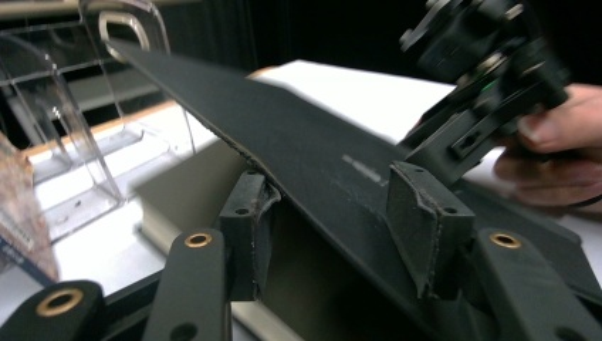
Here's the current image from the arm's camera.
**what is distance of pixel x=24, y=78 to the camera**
0.273 meters.

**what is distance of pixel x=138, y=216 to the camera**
0.249 meters.

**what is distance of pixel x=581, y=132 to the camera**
0.163 meters.

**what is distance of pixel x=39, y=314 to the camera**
0.051 meters.

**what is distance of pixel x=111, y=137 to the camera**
0.365 meters.

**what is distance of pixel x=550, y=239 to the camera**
0.157 meters.

